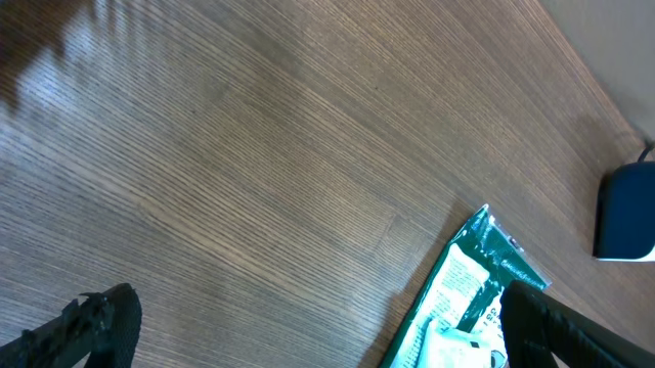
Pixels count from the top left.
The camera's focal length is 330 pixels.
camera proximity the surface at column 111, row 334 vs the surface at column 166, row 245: The surface at column 111, row 334
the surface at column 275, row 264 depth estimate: 0.238m
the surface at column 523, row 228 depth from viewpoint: 0.343m
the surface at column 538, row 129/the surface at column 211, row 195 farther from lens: The surface at column 538, row 129
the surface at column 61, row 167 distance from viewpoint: 0.187m
